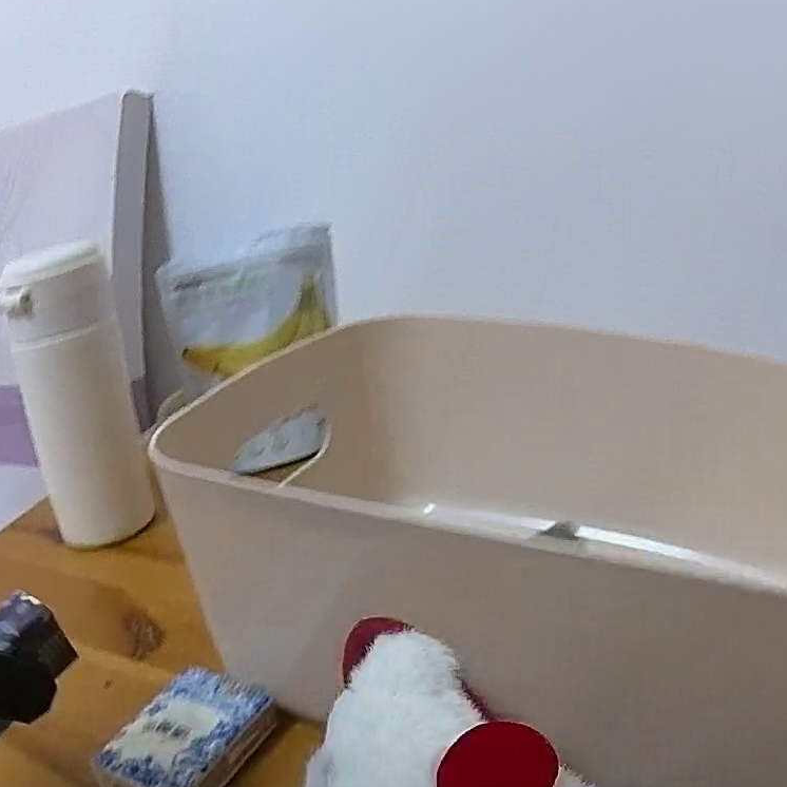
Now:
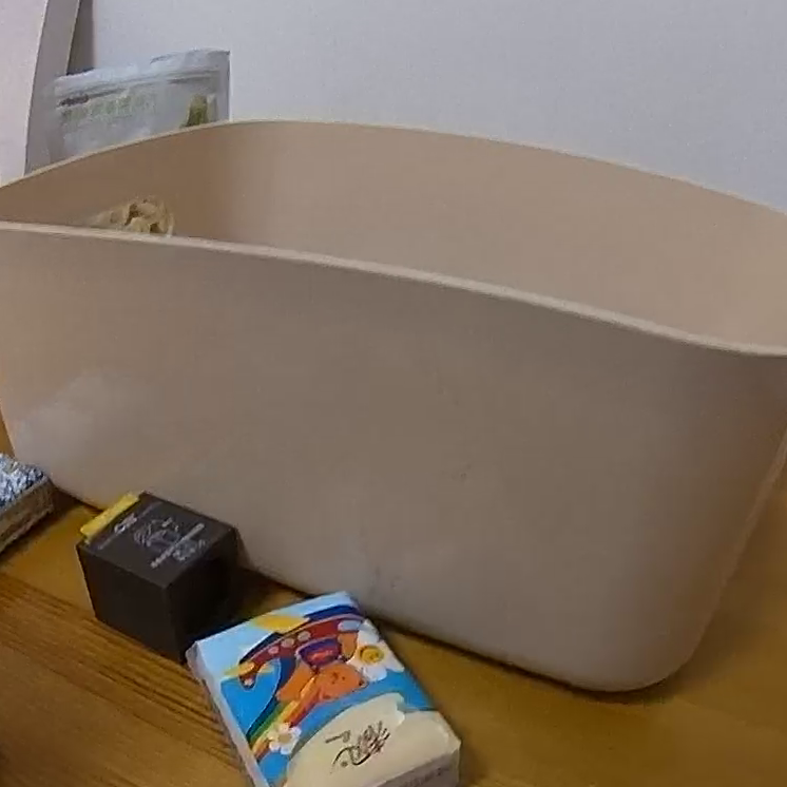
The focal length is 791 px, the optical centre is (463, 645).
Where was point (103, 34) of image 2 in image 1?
[172, 182]
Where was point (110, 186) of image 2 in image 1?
[274, 396]
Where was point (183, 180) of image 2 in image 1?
[333, 381]
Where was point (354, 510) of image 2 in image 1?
[615, 742]
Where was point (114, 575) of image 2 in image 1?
out of view
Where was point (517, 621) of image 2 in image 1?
out of view
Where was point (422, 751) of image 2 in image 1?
out of view
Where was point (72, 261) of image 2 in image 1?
[331, 528]
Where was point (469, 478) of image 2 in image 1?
[723, 718]
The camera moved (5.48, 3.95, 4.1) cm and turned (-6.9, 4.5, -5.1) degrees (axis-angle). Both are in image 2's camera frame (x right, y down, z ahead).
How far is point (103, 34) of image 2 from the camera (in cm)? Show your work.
In image 1: (172, 182)
Lens distortion: too large to triangulate
Depth: about 51.8 cm
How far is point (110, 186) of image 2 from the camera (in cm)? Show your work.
In image 1: (274, 396)
Lens distortion: too large to triangulate
Depth: about 27.9 cm
